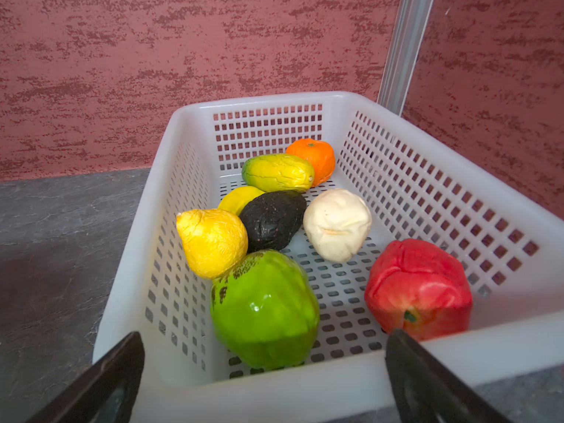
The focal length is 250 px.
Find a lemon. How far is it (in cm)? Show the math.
Pixel: (212, 231)
Opposite edges: (184, 249), (245, 230)
Size in pixels = √((245 − 184)² + (249 − 230)²) = 64 px
Actual size ≈ 4.6 cm
Depth = focal length × actual size ÷ size in pixels = 250 × 4.6 ÷ 64 = 18.0 cm
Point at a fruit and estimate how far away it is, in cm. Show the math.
Pixel: (264, 301)
Opposite edges: (213, 323), (315, 298)
Size in pixels = √((315 − 213)² + (323 − 298)²) = 105 px
Actual size ≈ 6.6 cm
Depth = focal length × actual size ÷ size in pixels = 250 × 6.6 ÷ 105 = 15.7 cm
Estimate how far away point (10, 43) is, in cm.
33.8
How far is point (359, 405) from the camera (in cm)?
8.8
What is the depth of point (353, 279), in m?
0.244
